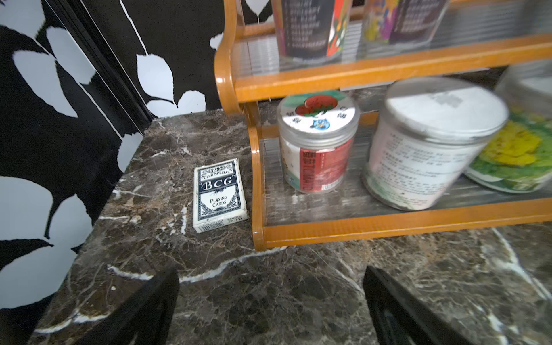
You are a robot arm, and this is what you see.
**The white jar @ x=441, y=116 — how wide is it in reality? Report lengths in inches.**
3.4 inches

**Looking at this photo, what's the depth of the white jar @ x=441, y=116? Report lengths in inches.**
5.9 inches

